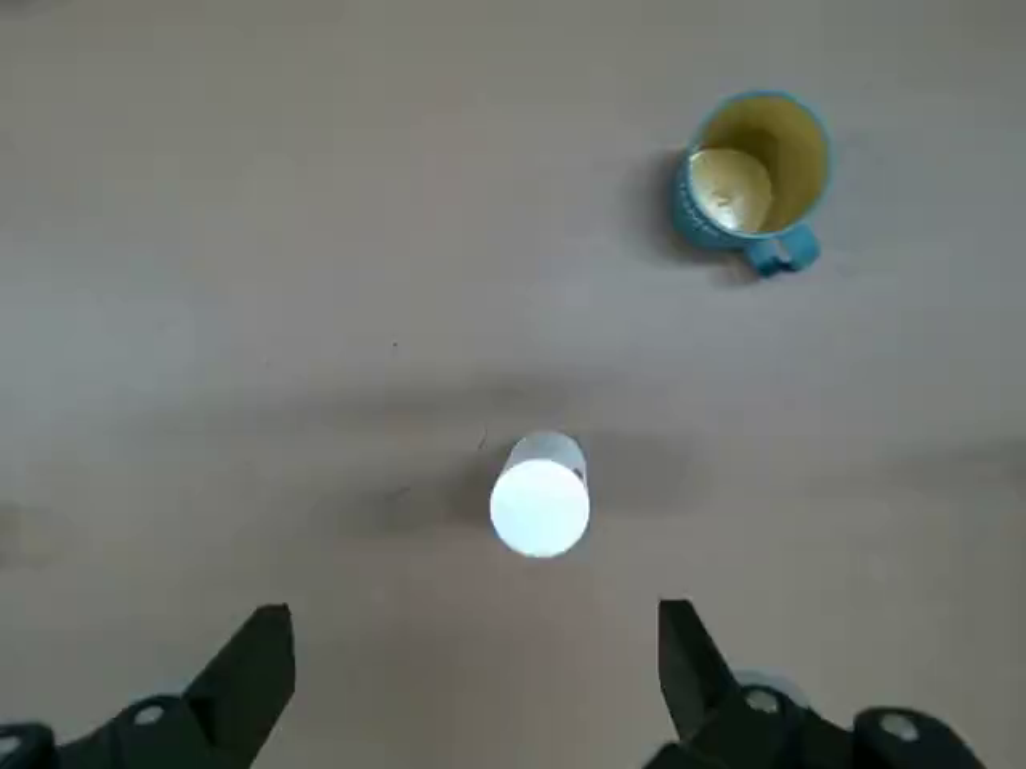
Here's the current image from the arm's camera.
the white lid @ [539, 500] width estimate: 2.2 inches
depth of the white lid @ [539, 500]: 13.8 inches
